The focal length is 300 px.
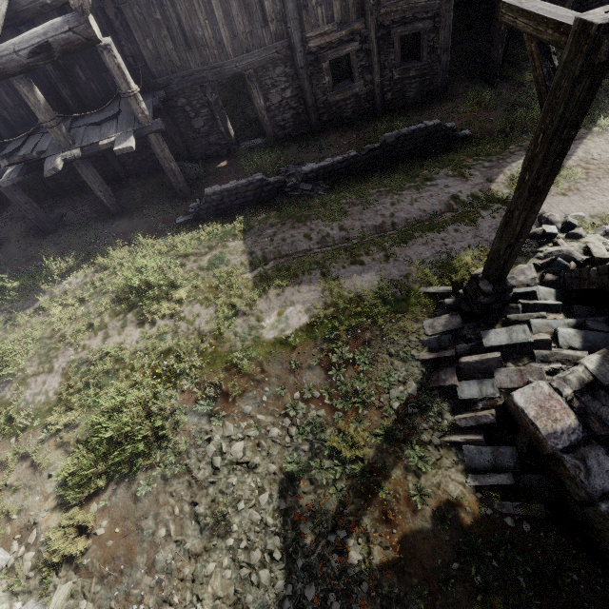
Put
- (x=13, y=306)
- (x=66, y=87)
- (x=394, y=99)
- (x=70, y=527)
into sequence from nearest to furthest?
(x=70, y=527)
(x=13, y=306)
(x=66, y=87)
(x=394, y=99)

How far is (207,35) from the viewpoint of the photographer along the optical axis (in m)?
9.05

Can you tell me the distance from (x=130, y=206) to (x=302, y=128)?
22.5 ft

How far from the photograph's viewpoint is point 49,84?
912 cm

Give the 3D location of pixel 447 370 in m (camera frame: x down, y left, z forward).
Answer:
(1.23, -2.67, 5.68)

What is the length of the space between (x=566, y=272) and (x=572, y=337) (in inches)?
61.3

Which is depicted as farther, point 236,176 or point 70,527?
point 236,176

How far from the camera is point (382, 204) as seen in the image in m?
8.61

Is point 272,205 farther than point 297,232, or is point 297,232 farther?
point 272,205

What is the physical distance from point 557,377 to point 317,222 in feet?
20.6

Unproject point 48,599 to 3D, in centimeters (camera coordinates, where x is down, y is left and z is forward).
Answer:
(445, 387, 460)

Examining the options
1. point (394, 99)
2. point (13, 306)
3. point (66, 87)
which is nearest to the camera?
point (13, 306)

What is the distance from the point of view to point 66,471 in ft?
17.4

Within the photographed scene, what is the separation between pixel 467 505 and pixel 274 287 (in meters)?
5.53

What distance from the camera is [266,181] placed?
30.1ft

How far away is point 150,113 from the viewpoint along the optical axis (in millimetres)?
8820

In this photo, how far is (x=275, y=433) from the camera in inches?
222

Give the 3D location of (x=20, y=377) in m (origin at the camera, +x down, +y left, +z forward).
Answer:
(1.66, 6.47, 6.94)

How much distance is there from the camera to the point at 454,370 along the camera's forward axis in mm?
5582

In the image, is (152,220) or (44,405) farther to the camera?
(152,220)

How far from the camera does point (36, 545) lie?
16.9 feet

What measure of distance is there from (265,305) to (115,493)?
14.7 feet

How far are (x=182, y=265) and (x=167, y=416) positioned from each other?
4082mm
